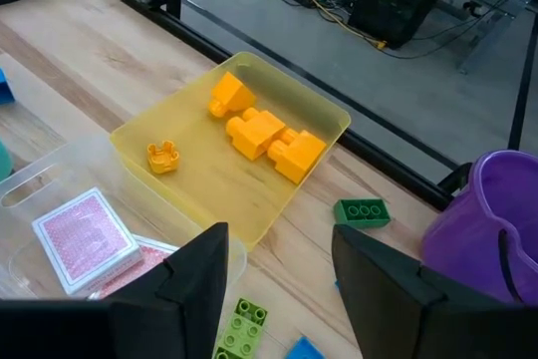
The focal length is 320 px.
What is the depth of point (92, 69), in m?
0.47
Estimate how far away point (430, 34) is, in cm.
293.1
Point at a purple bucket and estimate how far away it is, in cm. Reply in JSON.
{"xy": [511, 203], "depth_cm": 38.6}
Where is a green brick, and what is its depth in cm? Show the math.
Pixel: (363, 213)
Opposite edges: (335, 214), (388, 212)
Apparent size = √((388 - 335)² + (214 - 212)²) = 53 px
Actual size ≈ 7.0 cm
Distance from the camera = focal length × actual size / apparent size = 320 × 7.0 / 53 = 42.3 cm
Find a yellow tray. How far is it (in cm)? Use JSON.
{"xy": [225, 188], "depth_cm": 40.3}
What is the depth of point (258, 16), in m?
2.46
